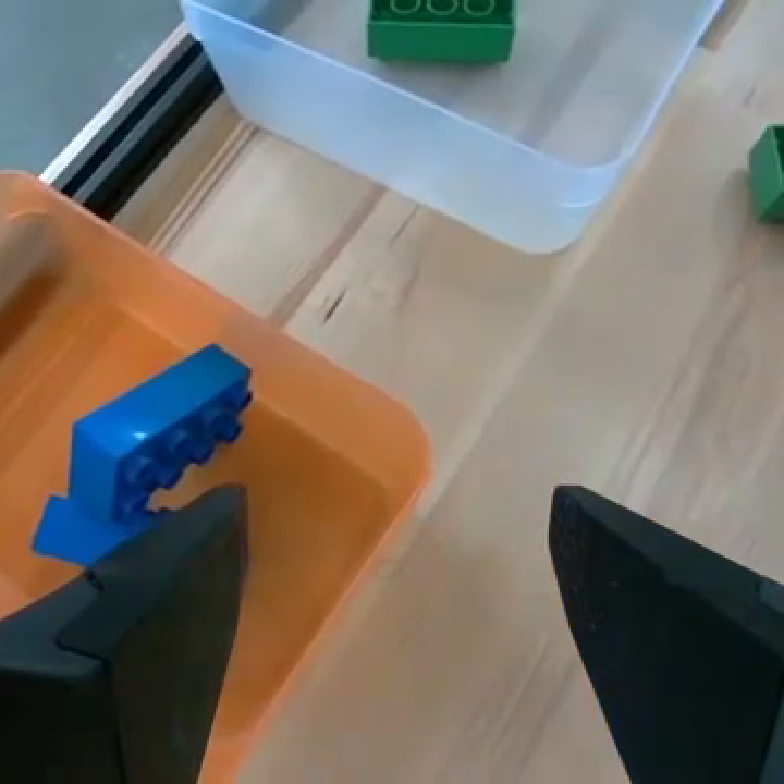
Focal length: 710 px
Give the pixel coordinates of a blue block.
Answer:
<151, 445>
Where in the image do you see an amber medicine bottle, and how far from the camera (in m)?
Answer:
I don't see an amber medicine bottle.
